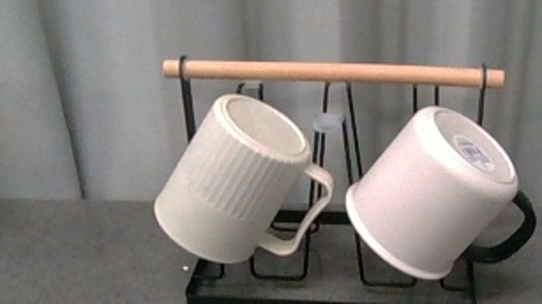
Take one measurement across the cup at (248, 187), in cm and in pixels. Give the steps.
True size ≈ 11.6 cm
Opposite edges: (204, 259), (290, 121)
Size in the image = √((290 − 204)² + (259 − 121)²) = 163 px
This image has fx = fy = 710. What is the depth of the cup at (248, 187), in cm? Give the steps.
Depth = focal length × true size ÷ size in the image = 710 × 11.6 ÷ 163 = 50.5 cm
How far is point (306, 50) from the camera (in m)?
0.63
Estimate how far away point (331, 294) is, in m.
0.56
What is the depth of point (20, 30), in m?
0.61
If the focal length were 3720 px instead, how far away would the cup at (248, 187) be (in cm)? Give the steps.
Depth = focal length × true size ÷ size in the image = 3720 × 11.6 ÷ 163 = 264.7 cm
